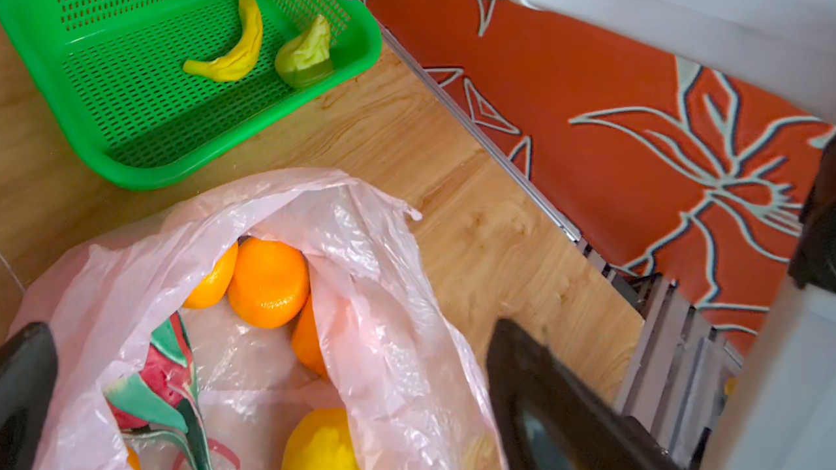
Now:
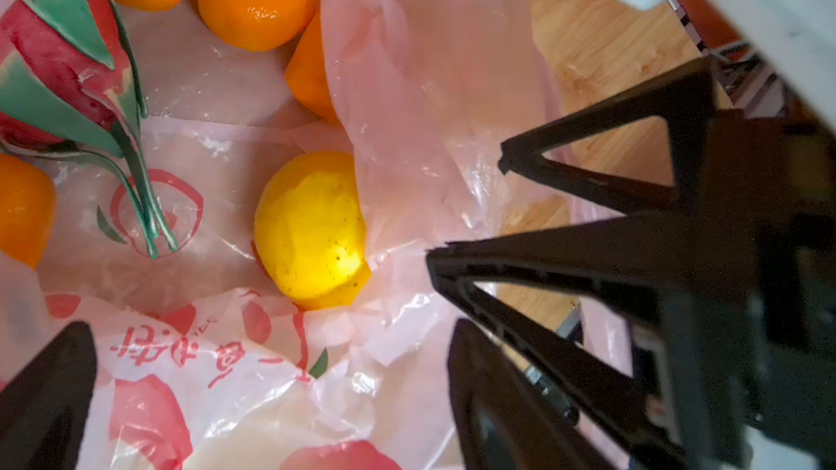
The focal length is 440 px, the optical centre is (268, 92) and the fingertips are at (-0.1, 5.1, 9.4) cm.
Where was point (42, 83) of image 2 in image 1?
[145, 385]
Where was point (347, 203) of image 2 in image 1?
[346, 453]
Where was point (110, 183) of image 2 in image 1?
[171, 454]
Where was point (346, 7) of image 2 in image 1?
[328, 298]
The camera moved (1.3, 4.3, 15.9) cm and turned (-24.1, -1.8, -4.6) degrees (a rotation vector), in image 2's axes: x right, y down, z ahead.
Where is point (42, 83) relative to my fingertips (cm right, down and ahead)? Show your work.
Same point in image 1: (145, 385)
Lens distortion: small
Corrected for the turn = (145, 385) rotated by (24.1, 1.8, 4.6) degrees = (165, 157)
Parallax in x = 165 - 42 = 123 px
Pixels from centre = 165 - 268 = -103 px
Depth = (focal length * move right - pixels from centre * move ahead) / parallax = (440 * 1.3 - (-103) * 15.9) / 123 = (572 - (-1637.7)) / 123 = 2209.7 / 123 = 18.0 cm
Right of the camera = (x - centre x) * depth / focal length = (42 - 268) * 18.0 / 440 = -9.2 cm
Down from the camera = (y - centre y) * depth / focal length = (83 - 92) * 18.0 / 440 = -0.4 cm
Offset = (right, down, depth) - fingertips = (-9.2, -0.4, 18.0) - (-0.1, 5.1, 9.4) = (-9.1, -5.5, 8.6) cm
Is that point where the fingertips would close? no
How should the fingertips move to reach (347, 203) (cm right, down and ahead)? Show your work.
Same point in image 1: (346, 453)
Lens distortion: small, but non-square pixels can throw off triangulation
Depth: about 20.8 cm
Right of the camera: about 3.7 cm
Down from the camera: about 4.9 cm
Offset = (right, down, depth) - fingertips = (3.7, 4.9, 20.8) - (-0.1, 5.1, 9.4) = (3.8, -0.2, 11.4) cm
Is that point where the fingertips would close? no
